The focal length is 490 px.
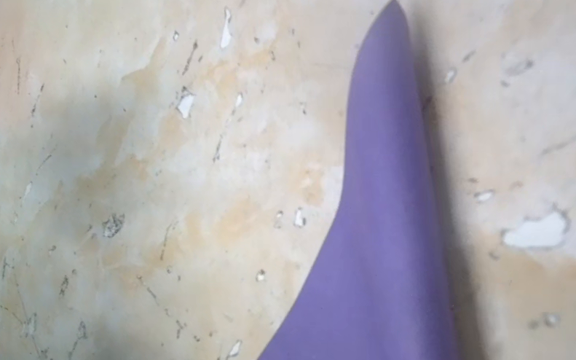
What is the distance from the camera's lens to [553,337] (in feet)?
0.241

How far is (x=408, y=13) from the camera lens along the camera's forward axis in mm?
104

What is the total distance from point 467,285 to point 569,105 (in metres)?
0.033

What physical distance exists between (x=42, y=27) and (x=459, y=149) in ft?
0.696

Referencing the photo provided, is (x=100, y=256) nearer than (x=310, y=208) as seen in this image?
No

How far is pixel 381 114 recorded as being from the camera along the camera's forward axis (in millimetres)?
95

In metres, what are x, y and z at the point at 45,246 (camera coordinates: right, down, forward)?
(-0.100, 0.028, 0.219)

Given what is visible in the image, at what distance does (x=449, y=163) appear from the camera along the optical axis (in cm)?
9.2

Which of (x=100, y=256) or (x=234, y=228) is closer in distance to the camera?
(x=234, y=228)

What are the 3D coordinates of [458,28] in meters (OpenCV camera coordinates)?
(0.033, -0.027, 0.095)

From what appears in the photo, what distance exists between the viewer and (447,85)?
0.311ft

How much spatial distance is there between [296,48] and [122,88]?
83mm

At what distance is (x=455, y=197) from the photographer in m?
0.090

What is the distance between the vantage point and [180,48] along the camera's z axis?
0.163 metres

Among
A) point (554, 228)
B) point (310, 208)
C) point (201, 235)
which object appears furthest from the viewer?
point (201, 235)

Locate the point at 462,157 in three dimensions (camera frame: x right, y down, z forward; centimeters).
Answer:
(3.3, -0.4, 9.0)

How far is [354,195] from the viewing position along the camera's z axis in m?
0.102

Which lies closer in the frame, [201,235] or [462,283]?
[462,283]

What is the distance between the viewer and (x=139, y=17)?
0.182 metres

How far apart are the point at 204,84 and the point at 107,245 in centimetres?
6.9

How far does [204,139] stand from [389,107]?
69mm

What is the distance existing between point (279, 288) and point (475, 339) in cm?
5.1

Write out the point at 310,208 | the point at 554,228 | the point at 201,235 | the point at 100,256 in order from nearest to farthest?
the point at 554,228 → the point at 310,208 → the point at 201,235 → the point at 100,256
